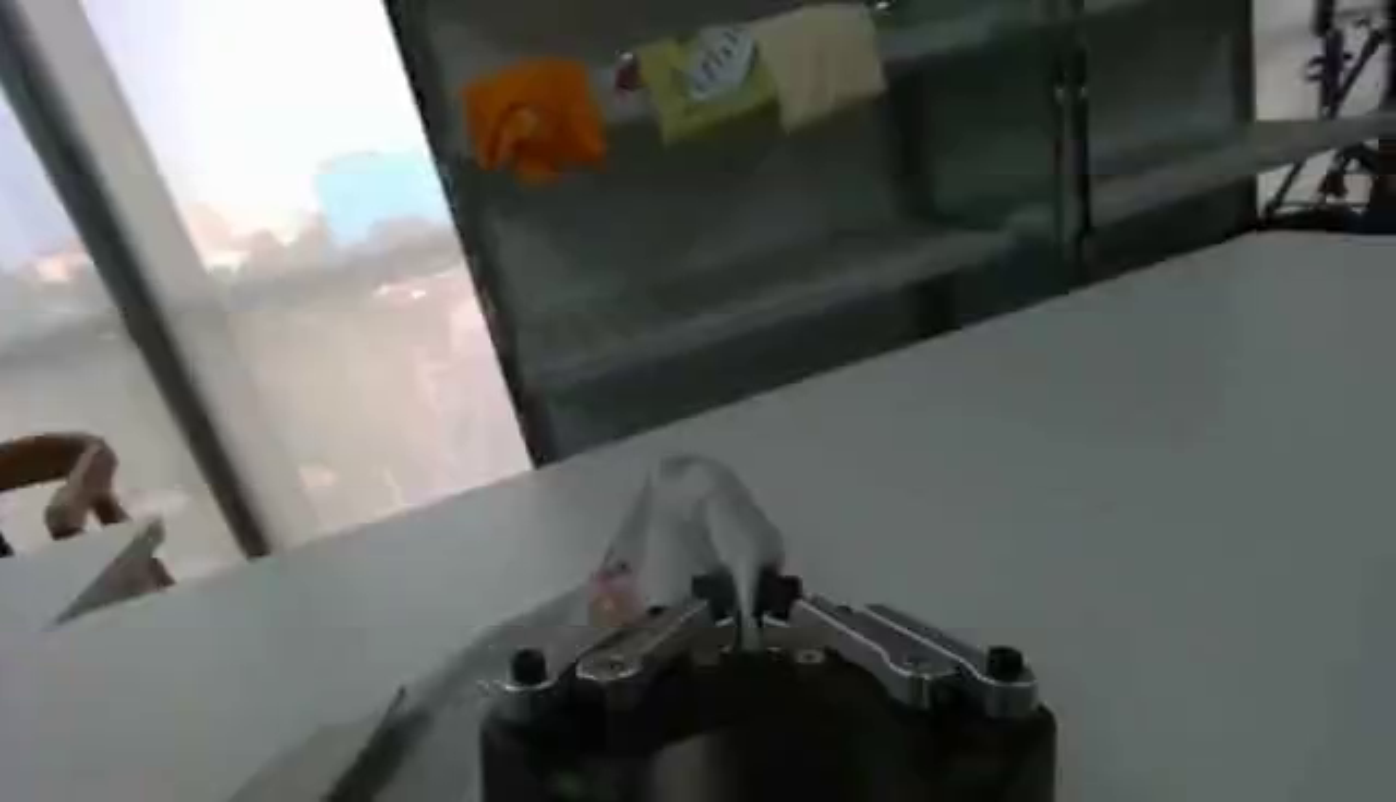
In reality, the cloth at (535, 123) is 17.6 cm wide.
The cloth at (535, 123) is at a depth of 100.7 cm.
